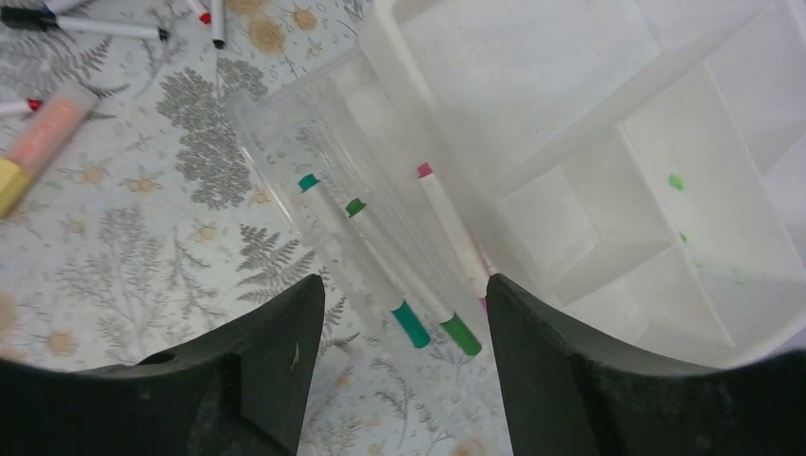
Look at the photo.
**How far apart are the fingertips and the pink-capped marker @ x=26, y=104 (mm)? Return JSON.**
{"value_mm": 340}

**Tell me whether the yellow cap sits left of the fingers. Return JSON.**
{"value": true}

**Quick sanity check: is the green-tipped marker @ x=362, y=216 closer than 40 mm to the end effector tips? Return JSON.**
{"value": false}

